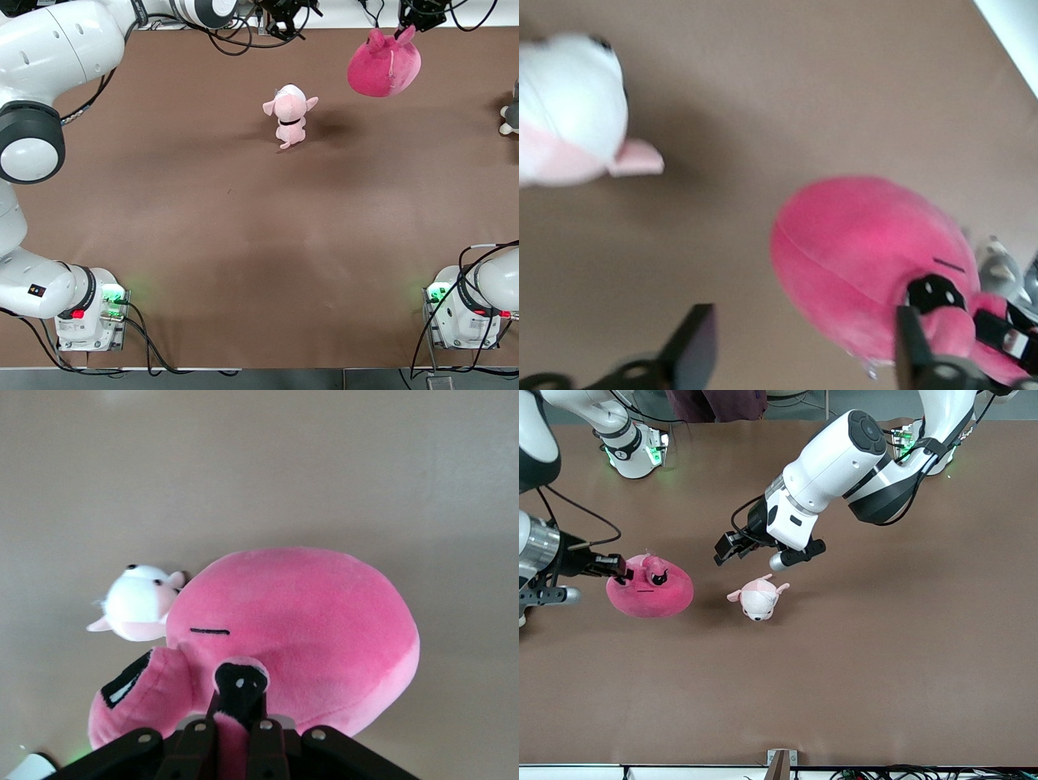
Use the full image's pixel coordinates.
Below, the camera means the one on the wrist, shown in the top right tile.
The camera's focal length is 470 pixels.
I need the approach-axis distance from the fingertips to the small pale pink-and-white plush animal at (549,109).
0.145 m

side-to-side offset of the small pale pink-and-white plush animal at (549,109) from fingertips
0.176 m left

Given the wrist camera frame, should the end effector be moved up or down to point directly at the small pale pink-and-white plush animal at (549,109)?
Up

